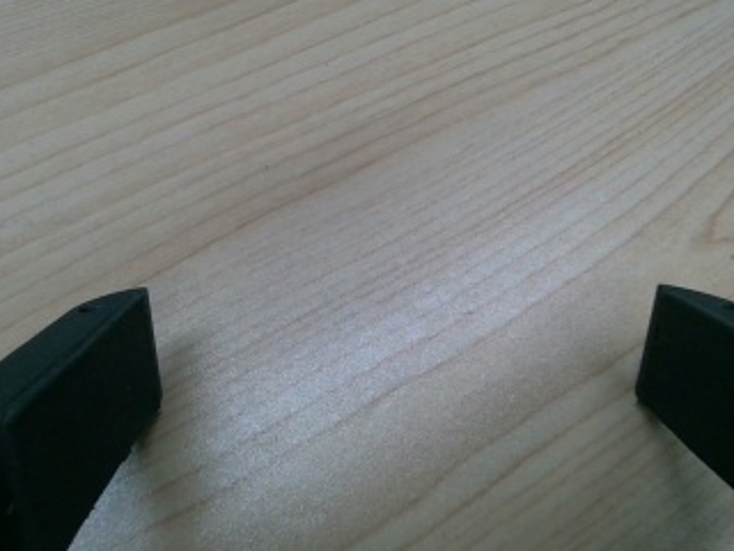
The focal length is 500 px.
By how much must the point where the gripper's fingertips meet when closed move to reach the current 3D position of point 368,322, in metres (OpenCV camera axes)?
(-0.004, 0.004, 0.008)

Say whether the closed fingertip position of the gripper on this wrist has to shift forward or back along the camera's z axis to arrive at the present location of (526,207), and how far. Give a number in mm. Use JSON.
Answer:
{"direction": "forward", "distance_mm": 25}

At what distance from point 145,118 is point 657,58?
0.539ft

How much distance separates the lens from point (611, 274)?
5.14 inches

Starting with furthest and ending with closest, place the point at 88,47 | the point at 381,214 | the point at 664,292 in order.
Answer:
the point at 88,47 → the point at 381,214 → the point at 664,292

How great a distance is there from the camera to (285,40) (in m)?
0.162

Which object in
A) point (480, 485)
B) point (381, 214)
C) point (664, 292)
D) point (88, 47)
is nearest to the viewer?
point (664, 292)

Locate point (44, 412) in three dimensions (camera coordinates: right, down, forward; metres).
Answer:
(-0.040, 0.017, 0.059)

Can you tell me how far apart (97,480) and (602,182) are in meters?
0.140

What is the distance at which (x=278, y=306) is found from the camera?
0.402 feet

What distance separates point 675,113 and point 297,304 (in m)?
0.129

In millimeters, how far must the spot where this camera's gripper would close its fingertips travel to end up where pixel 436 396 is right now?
23

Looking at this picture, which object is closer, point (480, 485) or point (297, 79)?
point (480, 485)

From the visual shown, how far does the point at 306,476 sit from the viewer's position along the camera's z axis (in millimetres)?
107

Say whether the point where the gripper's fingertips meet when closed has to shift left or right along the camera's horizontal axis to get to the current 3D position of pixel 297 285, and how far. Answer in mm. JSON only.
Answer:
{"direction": "left", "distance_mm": 22}

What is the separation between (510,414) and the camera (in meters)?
0.114

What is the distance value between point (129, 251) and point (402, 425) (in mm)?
82

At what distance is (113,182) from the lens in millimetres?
135

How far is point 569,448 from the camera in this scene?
11.1cm

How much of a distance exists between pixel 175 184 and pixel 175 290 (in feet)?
0.105

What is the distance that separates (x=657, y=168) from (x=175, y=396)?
0.472 ft

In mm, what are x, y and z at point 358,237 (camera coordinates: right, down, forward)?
(-2, -10, 132)

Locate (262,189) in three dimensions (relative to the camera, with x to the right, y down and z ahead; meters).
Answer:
(-0.029, -0.024, 0.137)

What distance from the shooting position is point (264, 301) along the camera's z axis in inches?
4.84

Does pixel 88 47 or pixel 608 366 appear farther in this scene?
pixel 88 47

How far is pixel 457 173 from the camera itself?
14.2cm

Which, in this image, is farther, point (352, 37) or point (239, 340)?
point (352, 37)
